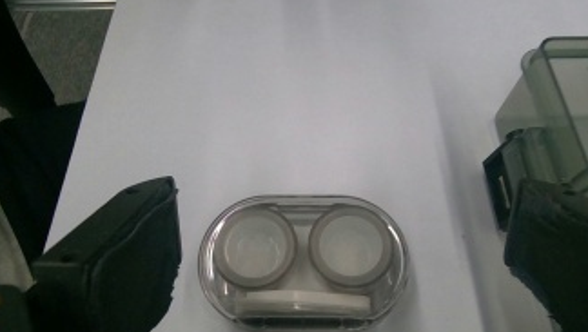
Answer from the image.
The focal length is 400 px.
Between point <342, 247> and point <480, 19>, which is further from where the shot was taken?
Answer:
Point <480, 19>.
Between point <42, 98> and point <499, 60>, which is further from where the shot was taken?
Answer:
Point <42, 98>.
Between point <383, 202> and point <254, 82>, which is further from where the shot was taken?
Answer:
Point <254, 82>.
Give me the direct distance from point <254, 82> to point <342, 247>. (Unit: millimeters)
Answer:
Around 87 millimeters.
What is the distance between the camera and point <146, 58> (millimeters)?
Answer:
Around 183 millimeters.
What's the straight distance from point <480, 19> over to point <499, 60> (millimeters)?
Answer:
Around 26 millimeters.
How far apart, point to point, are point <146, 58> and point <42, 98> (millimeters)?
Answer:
Around 334 millimeters.
